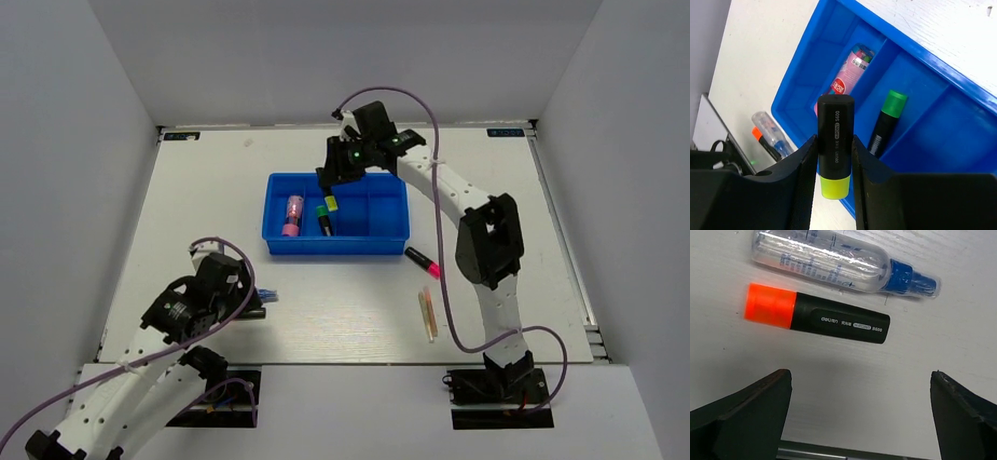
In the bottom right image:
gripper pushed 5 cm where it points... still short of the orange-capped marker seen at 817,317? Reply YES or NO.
YES
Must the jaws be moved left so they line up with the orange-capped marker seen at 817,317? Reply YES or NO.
YES
